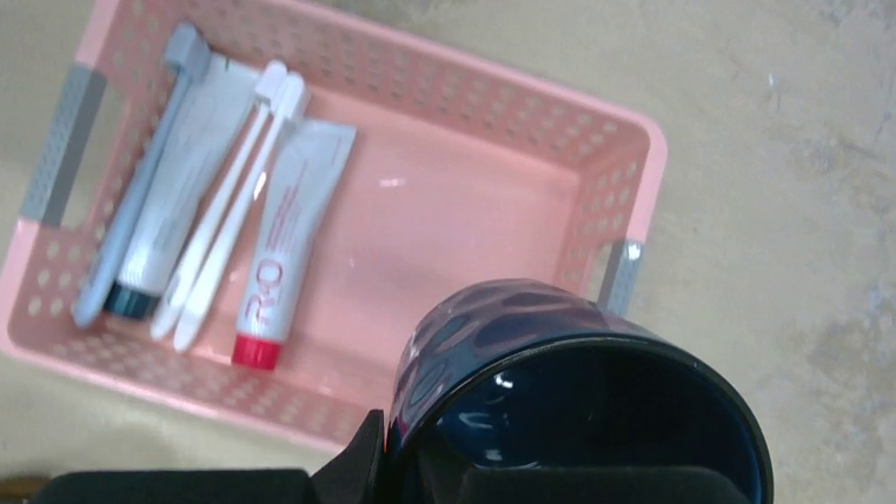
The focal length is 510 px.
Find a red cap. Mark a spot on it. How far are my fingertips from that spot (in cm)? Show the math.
Where the fingertips would meet: pixel (401, 415), depth ≈ 14.6 cm
Red cap: pixel (256, 352), depth ≈ 29.9 cm
Ahead = object depth − fingertip depth = 29.9 − 14.6 = 15.3 cm
Right of the fingertips ≈ -8.7 cm
Down from the fingertips ≈ 0.1 cm
Total distance = √(ahead² + right² + down²) = √(15.3² + (-8.7)² + 0.1²) = 17.6 cm
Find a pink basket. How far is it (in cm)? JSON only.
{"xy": [502, 179], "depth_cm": 34.0}
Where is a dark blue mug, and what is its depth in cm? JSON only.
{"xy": [548, 385], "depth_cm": 17.1}
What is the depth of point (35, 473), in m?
0.318
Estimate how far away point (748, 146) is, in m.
0.356
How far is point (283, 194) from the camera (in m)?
0.313
